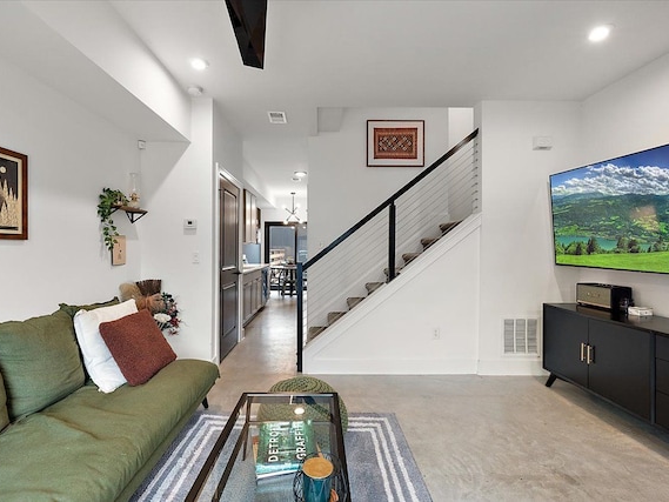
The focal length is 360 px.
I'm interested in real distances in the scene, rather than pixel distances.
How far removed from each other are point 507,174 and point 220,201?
3000 mm

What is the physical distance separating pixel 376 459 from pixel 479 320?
2.07 metres

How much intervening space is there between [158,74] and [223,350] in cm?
281

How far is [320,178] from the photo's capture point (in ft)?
16.0

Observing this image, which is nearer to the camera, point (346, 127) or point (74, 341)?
point (74, 341)

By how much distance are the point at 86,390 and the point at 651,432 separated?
12.2 ft

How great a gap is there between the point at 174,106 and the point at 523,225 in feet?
11.5

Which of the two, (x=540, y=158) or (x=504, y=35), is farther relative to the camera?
(x=540, y=158)

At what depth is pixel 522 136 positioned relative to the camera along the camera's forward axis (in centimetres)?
371

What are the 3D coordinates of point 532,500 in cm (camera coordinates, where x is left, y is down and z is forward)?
(-99, 126, 187)

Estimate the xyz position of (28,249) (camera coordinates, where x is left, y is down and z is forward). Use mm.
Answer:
(1893, -8, 2164)

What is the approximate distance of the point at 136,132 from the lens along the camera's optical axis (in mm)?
3213

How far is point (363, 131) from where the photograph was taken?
4.93 meters

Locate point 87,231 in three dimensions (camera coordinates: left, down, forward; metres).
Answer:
(1.91, -0.15, 2.72)

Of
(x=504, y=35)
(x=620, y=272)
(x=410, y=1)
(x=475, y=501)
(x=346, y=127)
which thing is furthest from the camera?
(x=346, y=127)

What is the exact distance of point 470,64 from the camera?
296 centimetres

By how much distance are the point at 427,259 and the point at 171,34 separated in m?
2.88

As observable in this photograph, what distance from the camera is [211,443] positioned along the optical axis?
2278 millimetres

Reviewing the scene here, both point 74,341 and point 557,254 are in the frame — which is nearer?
point 74,341

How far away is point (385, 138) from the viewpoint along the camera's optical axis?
4932mm

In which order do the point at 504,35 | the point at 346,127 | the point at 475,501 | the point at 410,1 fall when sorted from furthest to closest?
1. the point at 346,127
2. the point at 504,35
3. the point at 410,1
4. the point at 475,501

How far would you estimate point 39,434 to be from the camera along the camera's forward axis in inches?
59.9

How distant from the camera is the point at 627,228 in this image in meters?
2.84
